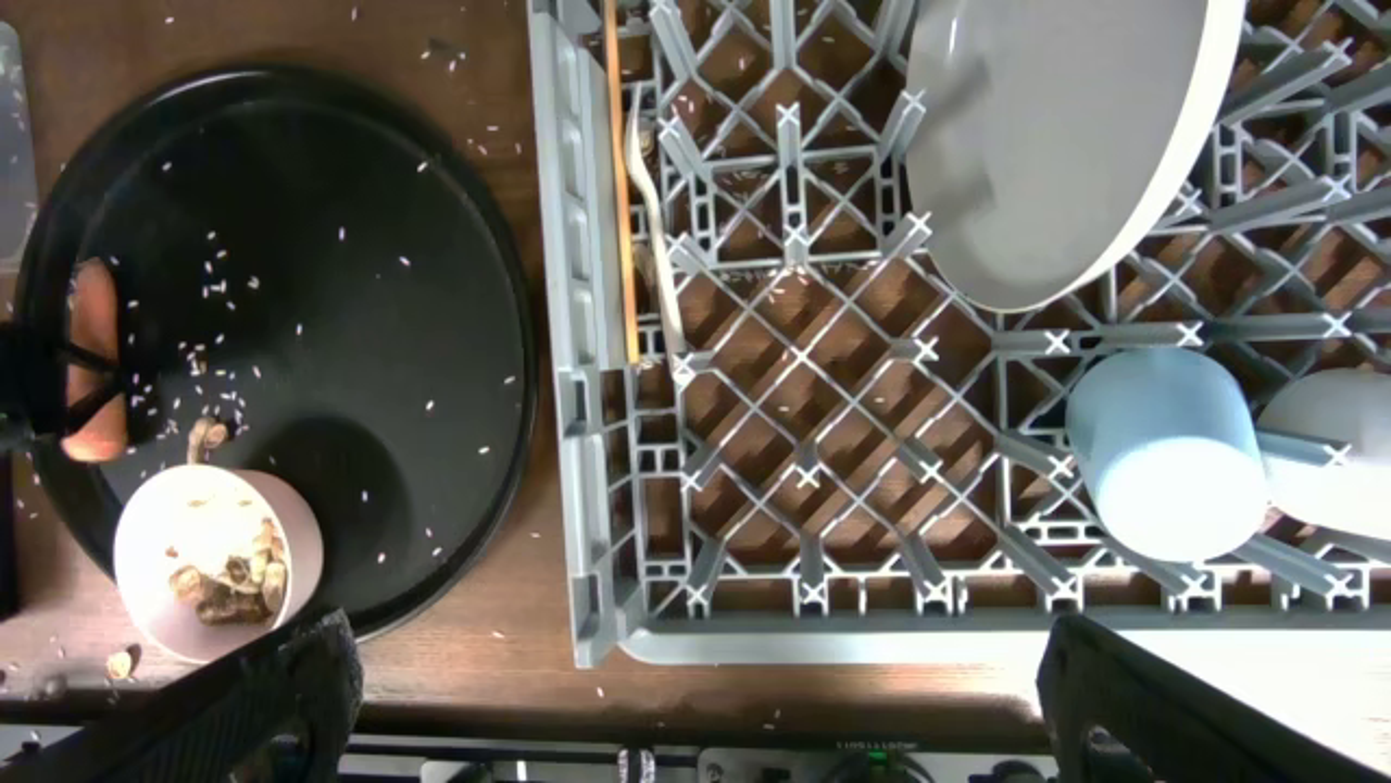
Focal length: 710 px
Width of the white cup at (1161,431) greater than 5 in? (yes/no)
No.

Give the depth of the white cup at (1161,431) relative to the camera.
11.1 in.

